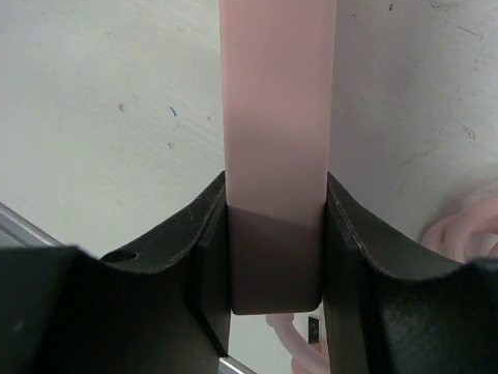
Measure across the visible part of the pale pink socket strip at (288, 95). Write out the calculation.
Actual span ~ 2.7 cm
Endpoints: (224, 95), (330, 95)
Apparent span = 330 - 224 = 106 px
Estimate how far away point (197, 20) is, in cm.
17.2
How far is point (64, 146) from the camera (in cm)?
22.8
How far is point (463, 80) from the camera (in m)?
0.142
